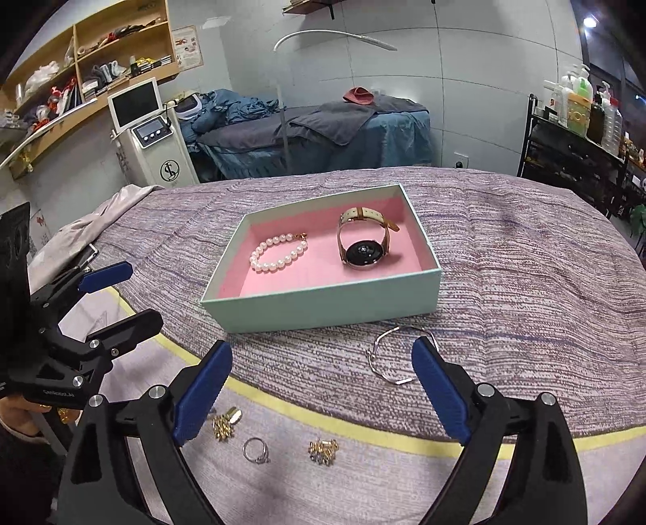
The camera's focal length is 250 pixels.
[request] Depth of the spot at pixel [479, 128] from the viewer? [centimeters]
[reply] about 88.7 cm
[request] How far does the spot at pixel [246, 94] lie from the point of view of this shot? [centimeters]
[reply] about 197.9 cm
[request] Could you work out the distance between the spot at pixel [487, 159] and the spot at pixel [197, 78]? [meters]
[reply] about 2.774 m
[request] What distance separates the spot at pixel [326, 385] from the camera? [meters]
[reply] about 0.170 m
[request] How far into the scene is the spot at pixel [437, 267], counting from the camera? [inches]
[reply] about 6.4 in
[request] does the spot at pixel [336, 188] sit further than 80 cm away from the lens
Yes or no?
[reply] no
